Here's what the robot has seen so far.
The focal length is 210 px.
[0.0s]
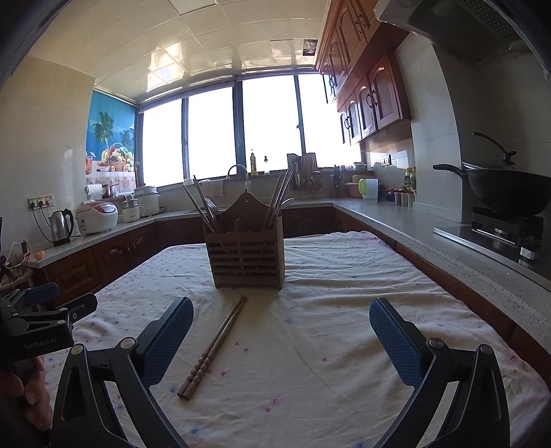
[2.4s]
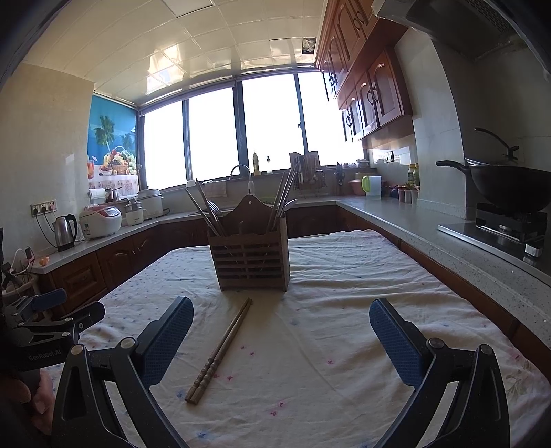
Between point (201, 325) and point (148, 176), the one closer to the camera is point (201, 325).
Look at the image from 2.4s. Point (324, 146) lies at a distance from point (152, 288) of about 209 cm.
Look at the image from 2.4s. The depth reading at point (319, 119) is 200 cm.
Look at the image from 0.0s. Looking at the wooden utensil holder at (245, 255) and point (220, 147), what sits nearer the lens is the wooden utensil holder at (245, 255).
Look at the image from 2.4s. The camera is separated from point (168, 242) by 160 cm.
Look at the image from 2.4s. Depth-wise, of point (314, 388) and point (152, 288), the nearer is point (314, 388).
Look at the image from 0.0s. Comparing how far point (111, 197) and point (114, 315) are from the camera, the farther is point (111, 197).
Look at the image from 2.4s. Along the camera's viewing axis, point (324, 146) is 206 cm out.
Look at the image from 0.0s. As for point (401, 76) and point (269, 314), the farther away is point (401, 76).
